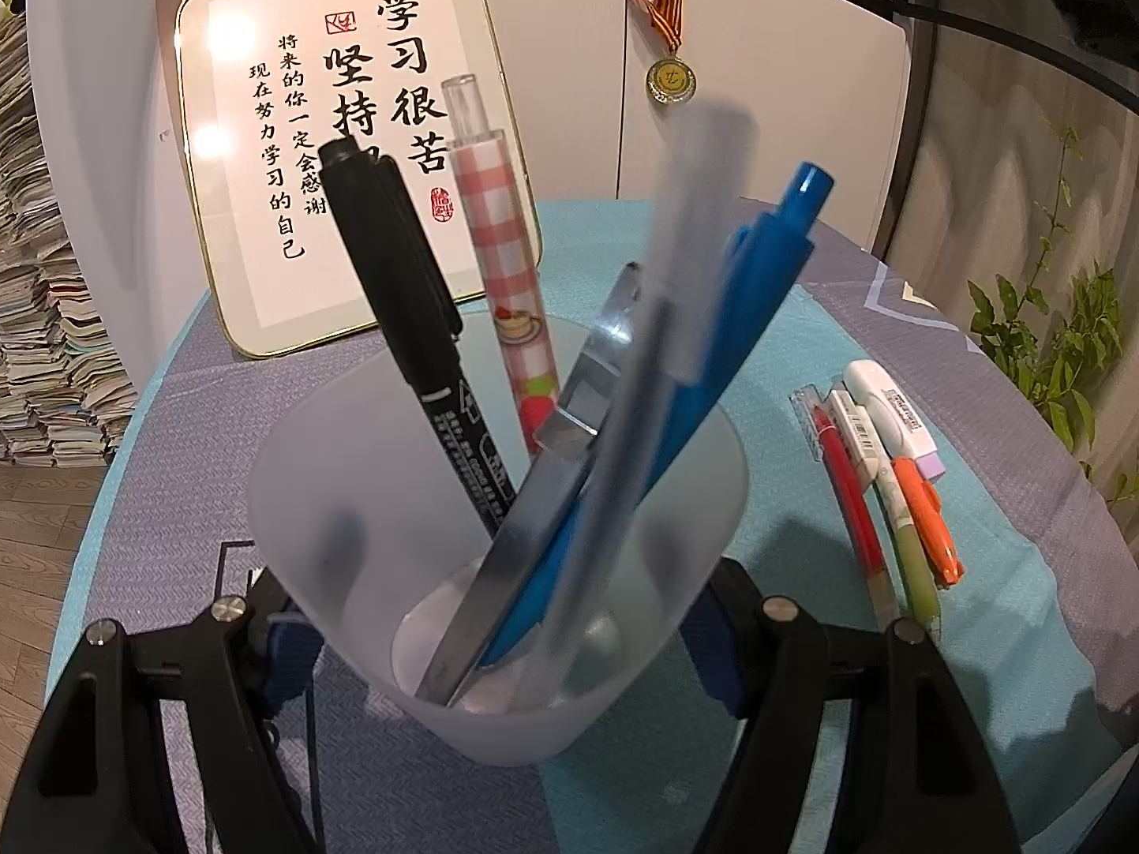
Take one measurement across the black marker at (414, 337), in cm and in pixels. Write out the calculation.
Actual span: about 1.4 cm
Edge pixels: (388, 348), (460, 318)
Span in pixels = sqrt((460 - 388)^2 + (348 - 318)^2) = 78 px
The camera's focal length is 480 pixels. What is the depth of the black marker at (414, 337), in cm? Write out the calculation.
Distance from the camera = focal length * actual span / span in pixels = 480 * 1.4 / 78 = 8.6 cm
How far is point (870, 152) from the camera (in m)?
0.569
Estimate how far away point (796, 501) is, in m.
0.167
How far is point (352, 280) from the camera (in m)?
0.248
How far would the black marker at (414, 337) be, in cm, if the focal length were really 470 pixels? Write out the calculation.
Distance from the camera = focal length * actual span / span in pixels = 470 * 1.4 / 78 = 8.4 cm
